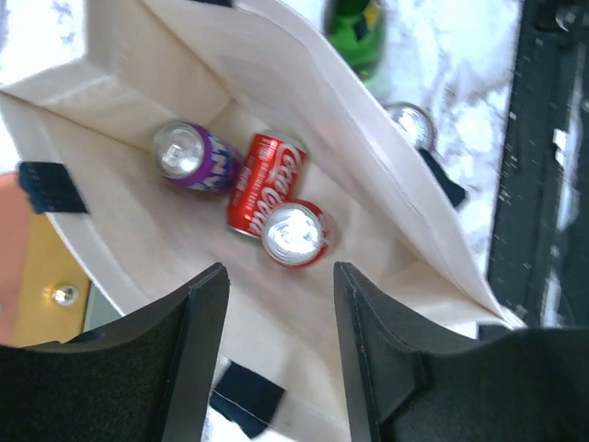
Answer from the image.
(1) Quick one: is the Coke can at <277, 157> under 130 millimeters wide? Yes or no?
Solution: yes
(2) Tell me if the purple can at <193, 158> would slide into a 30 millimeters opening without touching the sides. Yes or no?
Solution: no
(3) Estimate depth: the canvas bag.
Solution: 331 millimeters
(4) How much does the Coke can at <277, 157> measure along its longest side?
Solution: 113 millimeters
